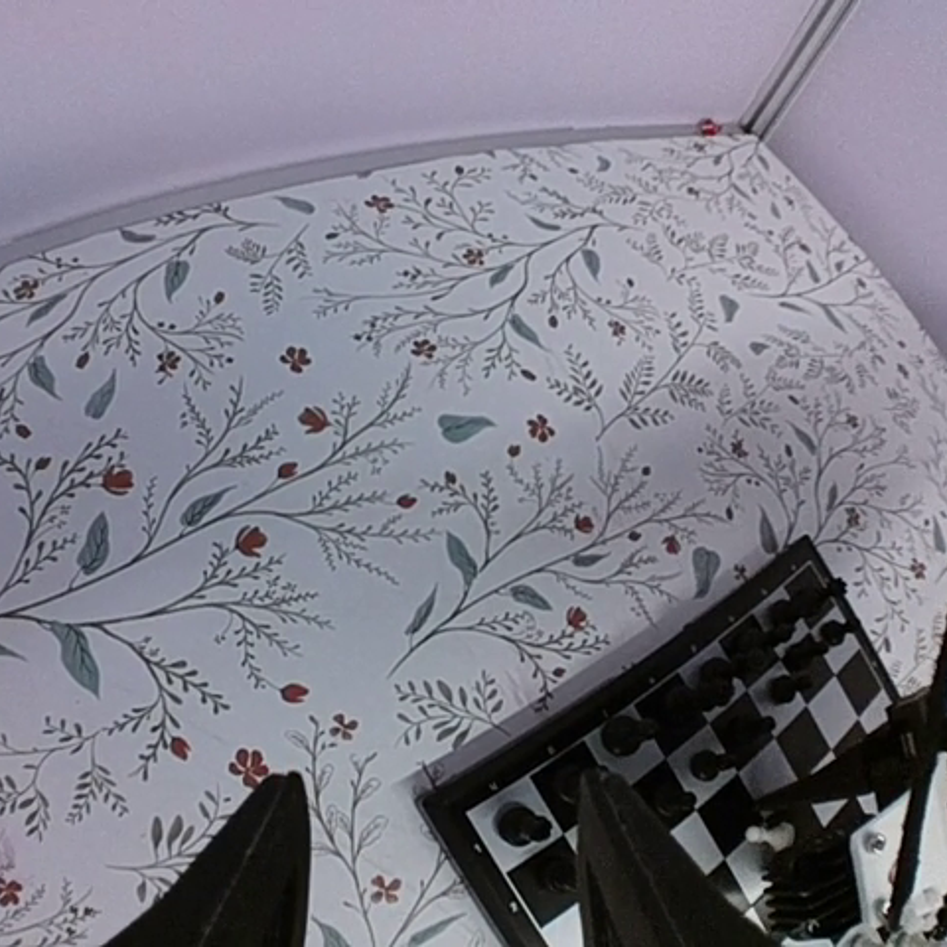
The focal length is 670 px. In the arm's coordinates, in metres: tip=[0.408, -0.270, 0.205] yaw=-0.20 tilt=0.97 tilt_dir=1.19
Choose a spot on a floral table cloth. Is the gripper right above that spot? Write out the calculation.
Floral table cloth: pixel (214, 498)
Spot straight below the gripper: (327, 803)
Gap right in the picture ~ -0.064 m
Gap up in the picture ~ 0.137 m
Picture right, in the arm's axes = (cos(yaw), sin(yaw)) = (cos(-0.20), sin(-0.20)) = (0.980, -0.199)
Picture up, in the arm's axes = (-sin(yaw), cos(yaw)) = (0.199, 0.980)
Move = gap right * picture right + gap up * picture up = -0.064 * (0.980, -0.199) + 0.137 * (0.199, 0.980) = (-0.035, 0.147) m
Goal = tip + move = (0.408, -0.270) + (-0.035, 0.147) = (0.373, -0.123) m
Distance to move = sqrt((-0.035)**2 + 0.147**2) = 0.151 m
Lined up (within 0.02 m)? 0.151 >= 0.02, so no
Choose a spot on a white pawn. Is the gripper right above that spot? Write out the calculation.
White pawn: pixel (778, 837)
Spot straight below the gripper: (327, 803)
Gap right in the picture ~ 0.214 m
Gap up in the picture ~ -0.031 m
Picture right, in the arm's axes = (cos(yaw), sin(yaw)) = (cos(-0.20), sin(-0.20)) = (0.980, -0.199)
Picture up, in the arm's axes = (-sin(yaw), cos(yaw)) = (0.199, 0.980)
Move = gap right * picture right + gap up * picture up = 0.214 * (0.980, -0.199) + (-0.031) * (0.199, 0.980) = (0.204, -0.073) m
Goal = tip + move = (0.408, -0.270) + (0.204, -0.073) = (0.612, -0.343) m
Distance to move = sqrt(0.204**2 + (-0.073)**2) = 0.217 m
Lined up (within 0.02 m)? 0.217 >= 0.02, so no
